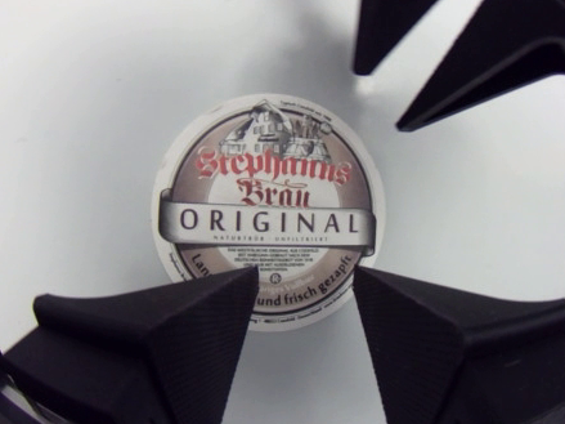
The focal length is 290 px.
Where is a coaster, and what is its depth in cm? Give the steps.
Position in the image: (265, 212)
Edge pixels: (171, 144), (361, 264)
Size in the image = √((361 − 171)² + (264 − 144)²) = 225 px
Physical size ≈ 9.6 cm
Depth = focal length × physical size / size in the image = 290 × 9.6 / 225 = 12.4 cm
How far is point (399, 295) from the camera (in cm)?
8.0
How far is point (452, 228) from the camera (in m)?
0.141
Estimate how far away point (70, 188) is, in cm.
9.7
